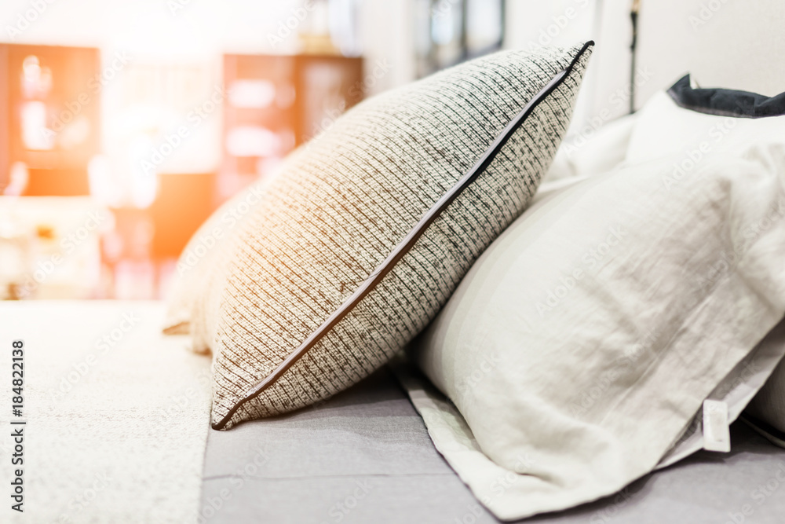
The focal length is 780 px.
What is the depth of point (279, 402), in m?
0.704
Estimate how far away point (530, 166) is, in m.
0.740
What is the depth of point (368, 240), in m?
0.692
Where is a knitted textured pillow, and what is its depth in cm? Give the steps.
Location: (381, 228)
Edges: (214, 394), (591, 42)
Apparent size = √((591 − 214)² + (394 − 42)²) = 516 px
Actual size ≈ 47.0 cm
Distance from the camera = focal length × actual size ÷ apparent size = 780 × 47.0 ÷ 516 = 71.0 cm
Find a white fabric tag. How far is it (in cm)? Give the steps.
Location: (716, 426)
Edges: (712, 400), (718, 451)
Apparent size = √((718 − 712)² + (451 − 400)²) = 51 px
Actual size ≈ 4.2 cm
Distance from the camera = focal length × actual size ÷ apparent size = 780 × 4.2 ÷ 51 = 64.2 cm
